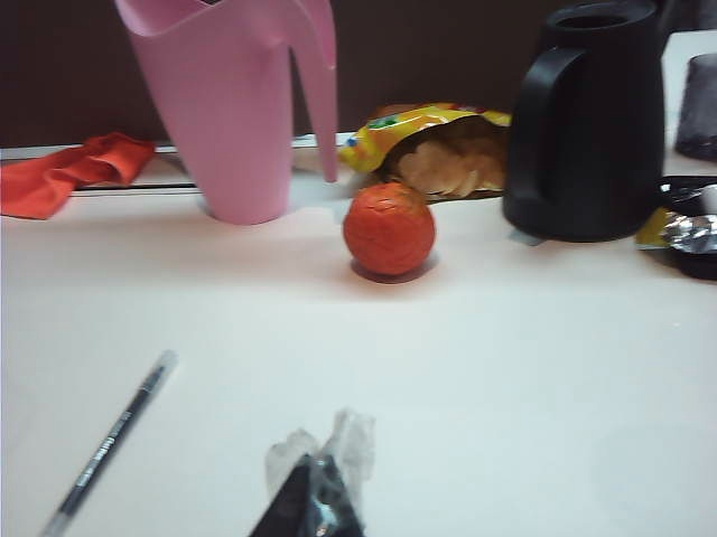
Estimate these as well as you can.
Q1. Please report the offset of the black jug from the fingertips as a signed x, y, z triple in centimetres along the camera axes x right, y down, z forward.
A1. (17.2, -14.4, 28.9)

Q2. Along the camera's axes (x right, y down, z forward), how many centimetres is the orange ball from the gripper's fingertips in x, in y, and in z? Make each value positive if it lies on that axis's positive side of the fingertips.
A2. (2.7, -6.5, 27.9)

